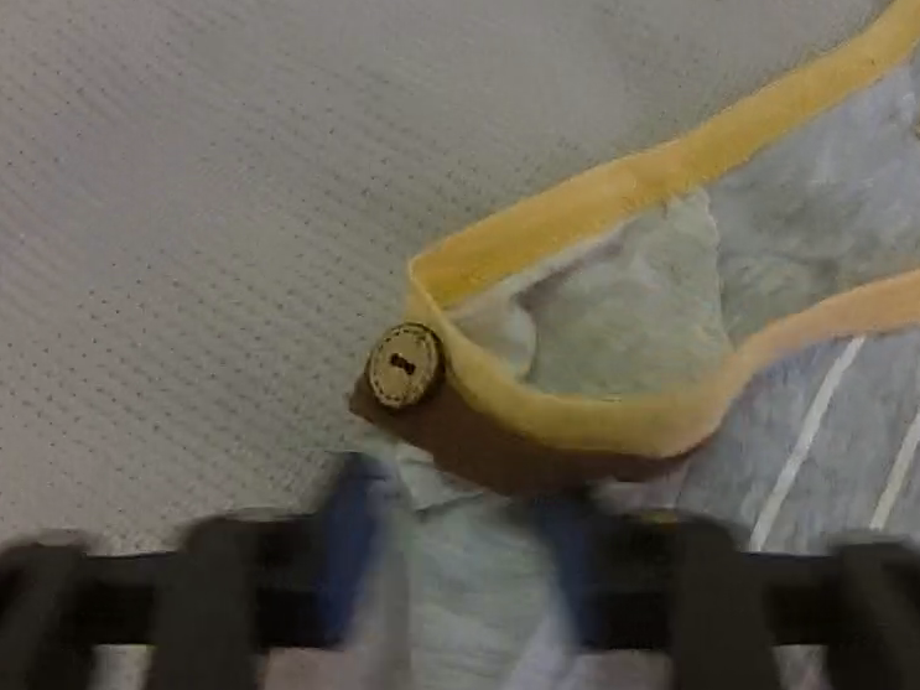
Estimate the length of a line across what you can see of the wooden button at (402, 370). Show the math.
Actual span ≈ 1.5 cm
Opposite edges: (376, 403), (433, 333)
Apparent span = sqrt((433 - 376)^2 + (403 - 333)^2) = 90 px
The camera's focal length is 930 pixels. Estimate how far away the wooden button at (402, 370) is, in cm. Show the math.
Distance from the camera = focal length * actual span / apparent span = 930 * 1.5 / 90 = 15.5 cm
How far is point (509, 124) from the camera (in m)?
0.18
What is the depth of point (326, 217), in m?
0.18
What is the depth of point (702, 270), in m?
0.17
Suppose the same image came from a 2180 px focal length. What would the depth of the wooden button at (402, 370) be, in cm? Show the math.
Distance from the camera = focal length * actual span / apparent span = 2180 * 1.5 / 90 = 36.3 cm
